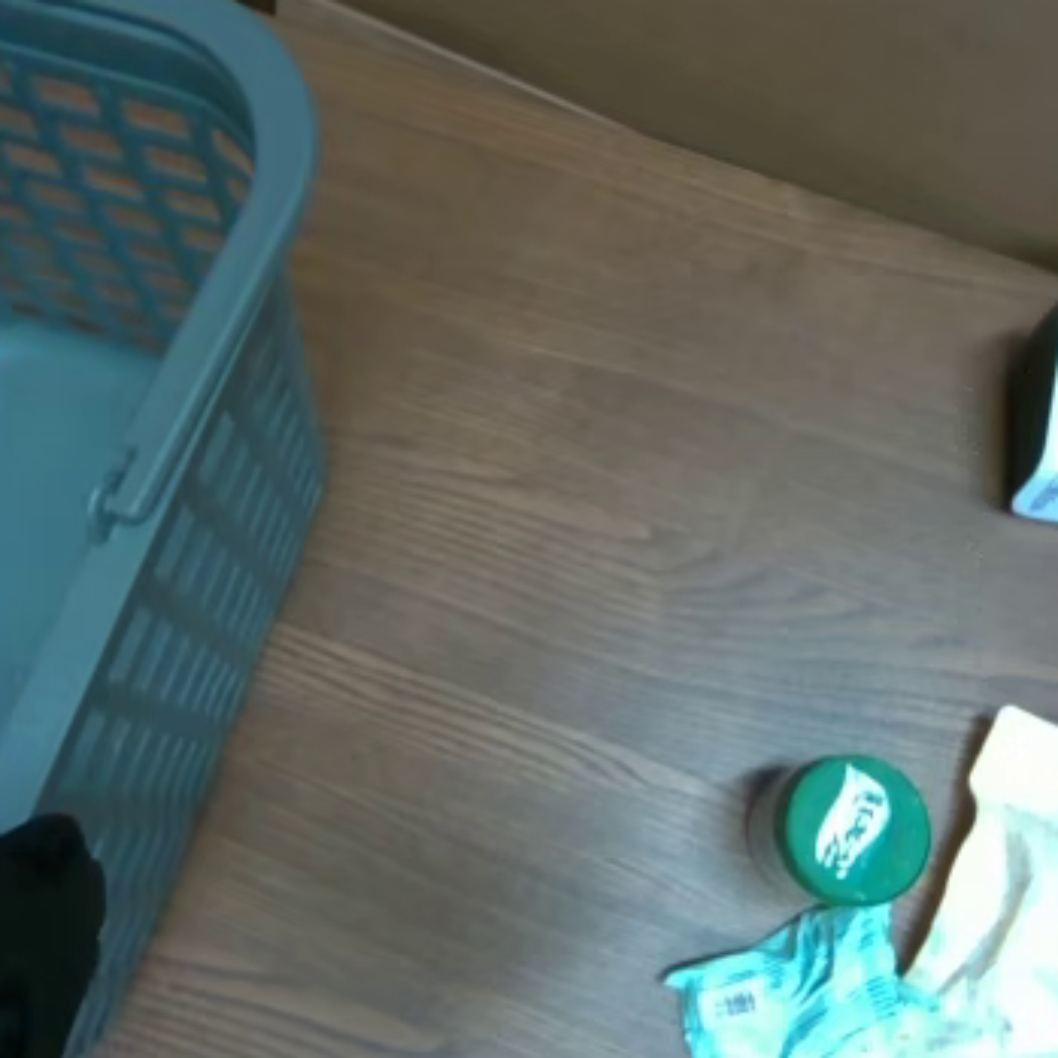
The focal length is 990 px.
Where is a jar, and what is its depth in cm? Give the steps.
Location: (841, 820)
Edge pixels: (839, 756), (839, 904)
Size in pixels = 904 - 756 = 148 px
True size ≈ 6.3 cm
Distance = focal length * true size / size in pixels = 990 * 6.3 / 148 = 42.1 cm
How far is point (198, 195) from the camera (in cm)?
37.9
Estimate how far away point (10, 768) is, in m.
0.245
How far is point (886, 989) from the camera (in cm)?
46.2
